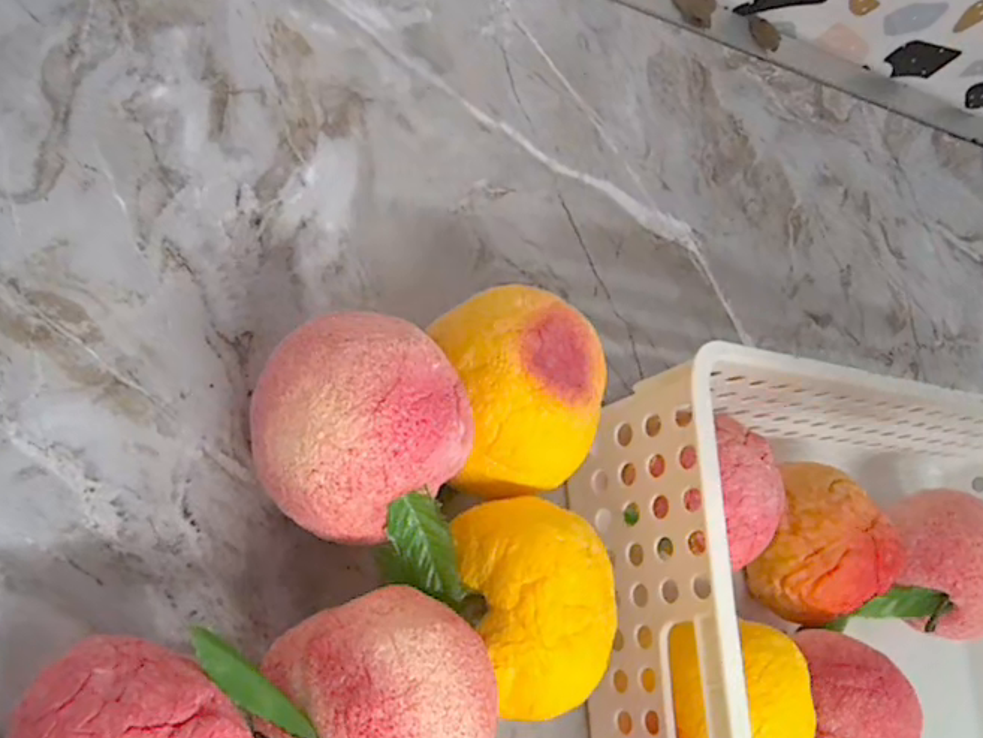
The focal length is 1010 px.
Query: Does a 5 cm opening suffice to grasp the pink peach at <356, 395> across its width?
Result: No
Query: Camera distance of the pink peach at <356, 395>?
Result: Approximately 29.9 cm
